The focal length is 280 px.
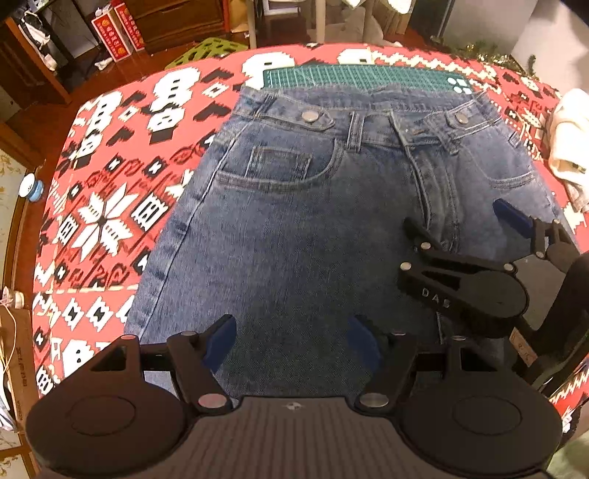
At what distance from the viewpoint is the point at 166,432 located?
0.148 feet

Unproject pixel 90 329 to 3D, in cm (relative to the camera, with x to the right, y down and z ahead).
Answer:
(-21.0, 7.3, 21.8)

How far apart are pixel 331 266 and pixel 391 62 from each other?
0.314m

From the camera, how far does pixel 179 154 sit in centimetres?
26.5

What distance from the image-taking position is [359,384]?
0.193 m

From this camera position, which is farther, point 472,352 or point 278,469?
point 472,352

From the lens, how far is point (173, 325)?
212mm

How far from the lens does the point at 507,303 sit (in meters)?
0.125

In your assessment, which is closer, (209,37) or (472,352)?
(472,352)

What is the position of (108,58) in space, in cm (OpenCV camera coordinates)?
(-120.0, -128.2, 109.7)

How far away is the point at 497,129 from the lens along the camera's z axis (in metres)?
0.246

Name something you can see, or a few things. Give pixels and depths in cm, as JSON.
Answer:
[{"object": "green cutting mat", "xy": [361, 77], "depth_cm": 28.6}, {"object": "red patterned tablecloth", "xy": [110, 206], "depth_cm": 25.2}]

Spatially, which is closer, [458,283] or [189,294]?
[458,283]

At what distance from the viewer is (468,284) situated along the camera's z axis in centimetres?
14.3

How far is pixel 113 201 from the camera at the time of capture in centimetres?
25.4

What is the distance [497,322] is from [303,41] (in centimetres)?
139.7

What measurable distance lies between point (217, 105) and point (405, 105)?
220mm

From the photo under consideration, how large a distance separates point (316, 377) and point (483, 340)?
149mm
